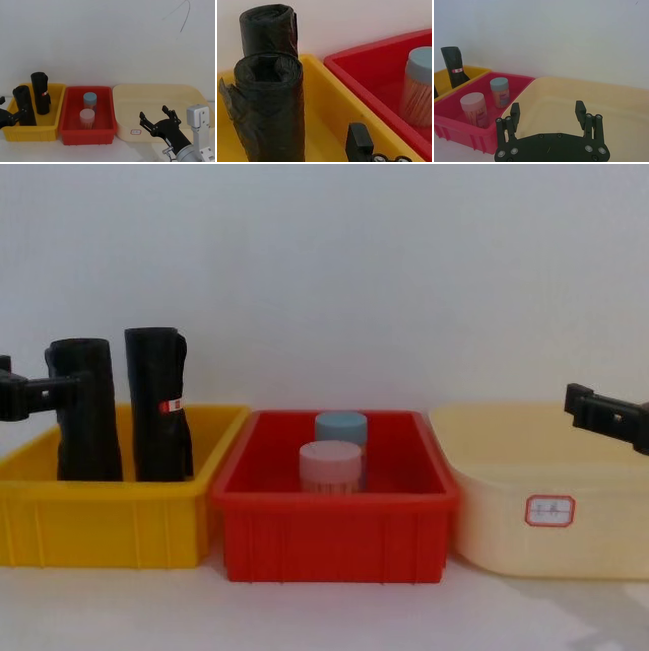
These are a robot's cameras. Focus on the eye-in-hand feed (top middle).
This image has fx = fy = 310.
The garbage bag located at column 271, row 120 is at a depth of 0.176 m.
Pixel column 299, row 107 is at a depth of 0.186 m.
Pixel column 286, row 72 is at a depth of 0.183 m.
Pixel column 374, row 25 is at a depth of 0.429 m.
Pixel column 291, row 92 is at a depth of 0.172 m.
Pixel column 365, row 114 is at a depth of 0.304 m.
